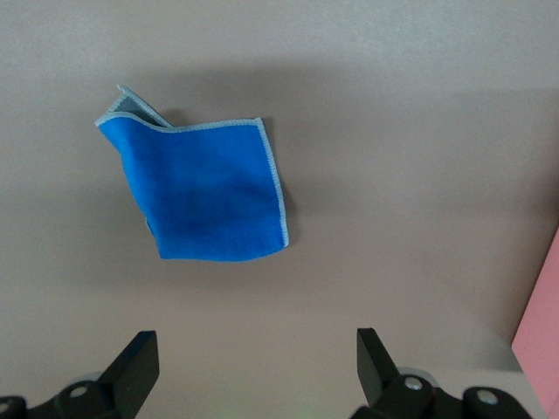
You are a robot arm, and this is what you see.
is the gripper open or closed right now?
open
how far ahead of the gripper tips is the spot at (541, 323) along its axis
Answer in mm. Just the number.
168
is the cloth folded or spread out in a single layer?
folded
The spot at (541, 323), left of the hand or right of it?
right
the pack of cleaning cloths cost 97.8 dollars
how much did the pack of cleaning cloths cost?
97.8 dollars
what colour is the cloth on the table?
the cloth is bright blue with a paler blue edge.
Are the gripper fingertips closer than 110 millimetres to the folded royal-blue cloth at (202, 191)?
no
